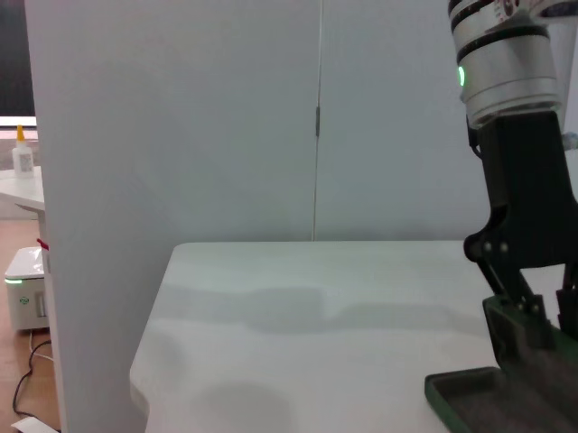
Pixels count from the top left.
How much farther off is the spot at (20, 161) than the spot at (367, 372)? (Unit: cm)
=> 97.3
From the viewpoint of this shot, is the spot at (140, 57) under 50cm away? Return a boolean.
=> False
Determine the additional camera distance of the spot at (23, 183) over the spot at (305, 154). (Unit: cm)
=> 52.6
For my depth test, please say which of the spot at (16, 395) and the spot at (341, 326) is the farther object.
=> spot at (16, 395)
